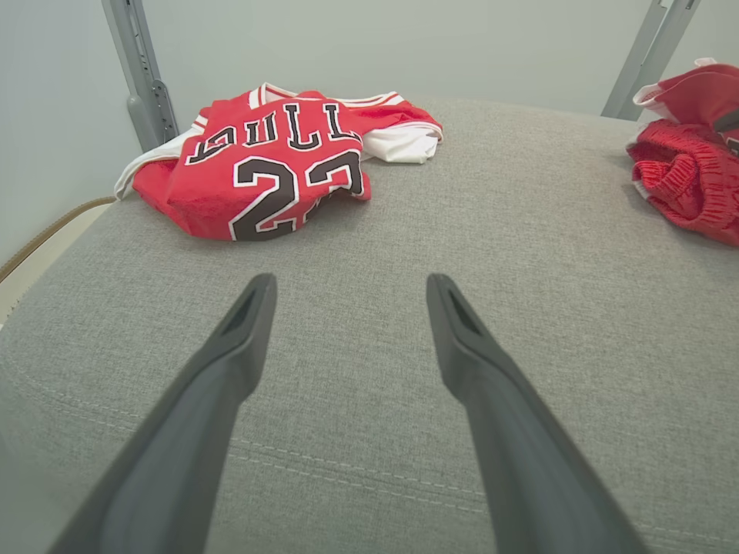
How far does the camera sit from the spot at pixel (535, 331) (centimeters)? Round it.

23

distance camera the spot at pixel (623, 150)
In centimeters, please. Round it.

39

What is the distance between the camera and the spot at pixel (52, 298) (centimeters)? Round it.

23

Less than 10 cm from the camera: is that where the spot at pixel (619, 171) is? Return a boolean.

false

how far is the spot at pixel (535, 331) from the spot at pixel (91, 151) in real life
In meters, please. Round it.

0.77

